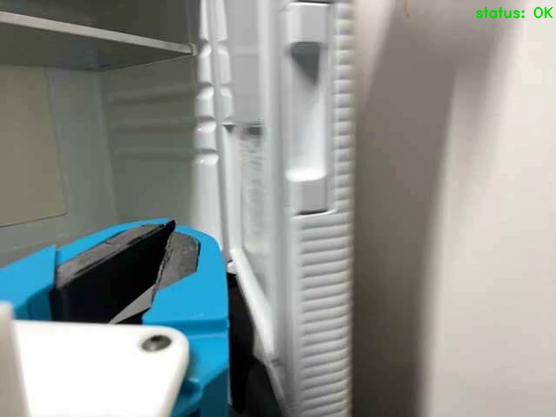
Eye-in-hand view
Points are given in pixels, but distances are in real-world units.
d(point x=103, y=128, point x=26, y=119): 0.06m.
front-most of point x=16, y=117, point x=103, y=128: Point x=16, y=117.
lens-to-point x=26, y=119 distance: 0.27m.
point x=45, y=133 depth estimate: 0.29m.
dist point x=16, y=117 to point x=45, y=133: 0.02m.
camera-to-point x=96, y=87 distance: 0.31m.
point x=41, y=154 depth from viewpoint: 0.29m.
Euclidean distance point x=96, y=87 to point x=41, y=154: 0.07m.
